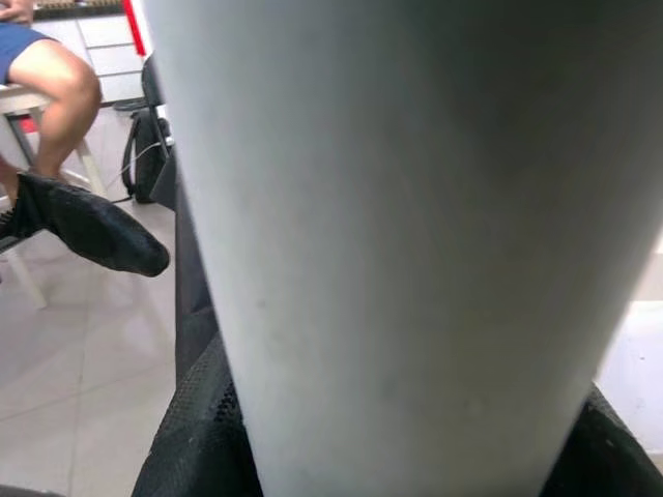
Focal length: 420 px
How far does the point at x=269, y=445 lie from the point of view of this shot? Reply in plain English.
About 2.4 inches.

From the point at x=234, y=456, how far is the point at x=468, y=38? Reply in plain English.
Straight line: 2.4 inches.

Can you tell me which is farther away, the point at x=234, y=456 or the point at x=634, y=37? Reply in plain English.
The point at x=234, y=456 is deeper.

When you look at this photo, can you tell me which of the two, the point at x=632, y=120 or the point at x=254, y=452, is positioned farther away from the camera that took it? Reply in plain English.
The point at x=254, y=452 is further.

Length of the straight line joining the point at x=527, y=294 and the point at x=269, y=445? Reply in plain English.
Approximately 1.6 inches.

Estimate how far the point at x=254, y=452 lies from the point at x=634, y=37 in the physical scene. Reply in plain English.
My estimate is 2.7 inches.

